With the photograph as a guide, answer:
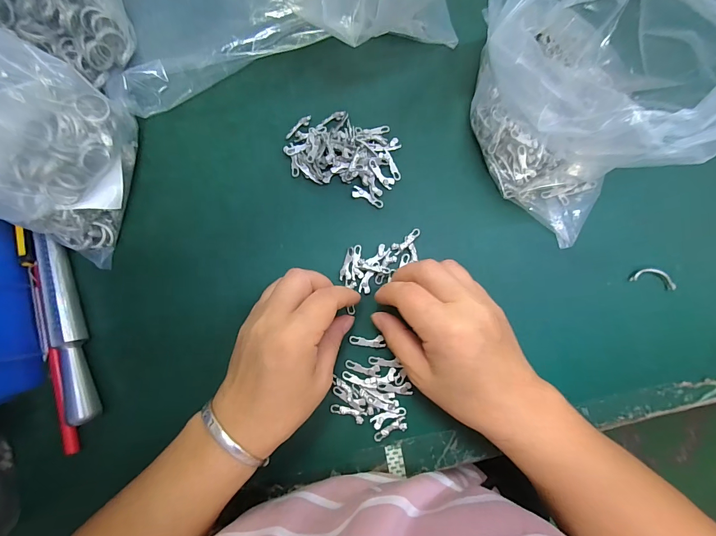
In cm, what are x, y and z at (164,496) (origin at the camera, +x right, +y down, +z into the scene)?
(-11.1, 13.2, 20.0)

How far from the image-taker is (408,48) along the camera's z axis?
0.312 m

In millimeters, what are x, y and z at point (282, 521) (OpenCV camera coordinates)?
(-44, 149, 204)

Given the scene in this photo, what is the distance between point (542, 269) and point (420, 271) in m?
0.123

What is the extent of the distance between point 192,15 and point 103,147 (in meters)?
0.150

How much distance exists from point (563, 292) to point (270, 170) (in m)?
0.265

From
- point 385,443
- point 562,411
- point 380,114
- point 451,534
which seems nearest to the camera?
point 451,534

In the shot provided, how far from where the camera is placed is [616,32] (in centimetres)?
24.6

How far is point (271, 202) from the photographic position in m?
0.288

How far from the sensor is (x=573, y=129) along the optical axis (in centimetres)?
20.4

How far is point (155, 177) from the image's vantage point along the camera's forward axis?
0.292 metres

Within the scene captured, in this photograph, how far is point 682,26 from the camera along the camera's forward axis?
0.216 metres

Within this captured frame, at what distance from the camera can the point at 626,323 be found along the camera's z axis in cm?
28.6

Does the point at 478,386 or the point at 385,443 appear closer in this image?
the point at 478,386

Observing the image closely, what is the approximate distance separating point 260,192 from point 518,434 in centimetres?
25.6

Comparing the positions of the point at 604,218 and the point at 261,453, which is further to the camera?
the point at 604,218

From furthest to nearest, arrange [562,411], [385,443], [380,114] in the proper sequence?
[380,114], [385,443], [562,411]

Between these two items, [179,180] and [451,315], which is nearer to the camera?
[451,315]

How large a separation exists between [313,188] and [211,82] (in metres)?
0.129

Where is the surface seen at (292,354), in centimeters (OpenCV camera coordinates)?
(-4.0, 5.2, 20.9)

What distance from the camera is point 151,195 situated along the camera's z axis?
0.952 ft

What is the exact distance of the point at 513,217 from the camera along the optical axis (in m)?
0.294

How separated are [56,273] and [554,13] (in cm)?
39.9
